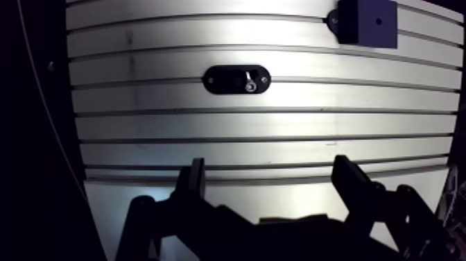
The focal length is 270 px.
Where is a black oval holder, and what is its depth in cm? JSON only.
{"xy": [225, 79], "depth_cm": 39.7}
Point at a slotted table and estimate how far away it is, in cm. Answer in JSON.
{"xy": [207, 146], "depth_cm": 44.5}
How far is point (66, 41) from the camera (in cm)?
38.9
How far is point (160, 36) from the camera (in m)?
0.391
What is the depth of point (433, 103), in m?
0.420
